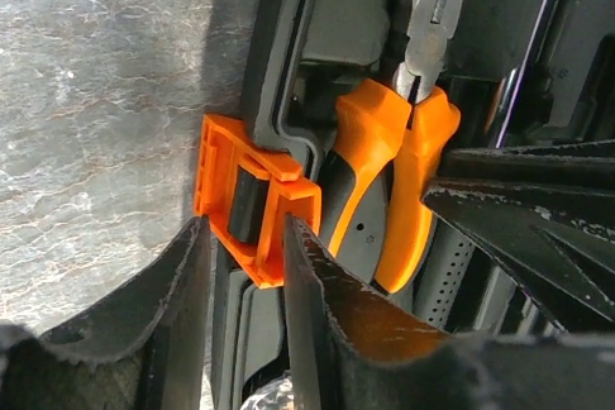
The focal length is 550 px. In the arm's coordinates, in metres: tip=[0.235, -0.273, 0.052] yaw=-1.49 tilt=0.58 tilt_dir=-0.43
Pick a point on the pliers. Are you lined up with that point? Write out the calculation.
Pliers: at (400, 119)
Going straight down, the gripper lands at: (235, 212)
Error right in the picture ≈ 0.049 m
Error up in the picture ≈ 0.024 m
Picture right, in the arm's axes = (cos(yaw), sin(yaw)) = (cos(-1.49), sin(-1.49)) = (0.081, -0.997)
Picture up, in the arm's axes = (-sin(yaw), cos(yaw)) = (0.997, 0.081)
Move = error right × picture right + error up × picture up = 0.049 × (0.081, -0.997) + 0.024 × (0.997, 0.081) = (0.028, -0.047) m
Target = tip + move = (0.235, -0.273) + (0.028, -0.047) = (0.263, -0.320) m
Distance to move = √(0.028² + (-0.047)²) = 0.055 m
Lined up (within 0.02 m)? 0.055 ≥ 0.02, so no
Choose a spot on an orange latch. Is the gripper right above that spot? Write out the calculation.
Orange latch: at (232, 160)
Going straight down, the gripper lands at: (235, 212)
Error right in the picture ≈ 0.002 m
Error up in the picture ≈ 0.013 m
Picture right, in the arm's axes = (cos(yaw), sin(yaw)) = (cos(-1.49), sin(-1.49)) = (0.081, -0.997)
Picture up, in the arm's axes = (-sin(yaw), cos(yaw)) = (0.997, 0.081)
Move = error right × picture right + error up × picture up = 0.002 × (0.081, -0.997) + 0.013 × (0.997, 0.081) = (0.013, -0.001) m
Target = tip + move = (0.235, -0.273) + (0.013, -0.001) = (0.248, -0.274) m
Distance to move = √(0.013² + (-0.001)²) = 0.013 m
Lined up (within 0.02 m)? 0.013 < 0.02, so yes
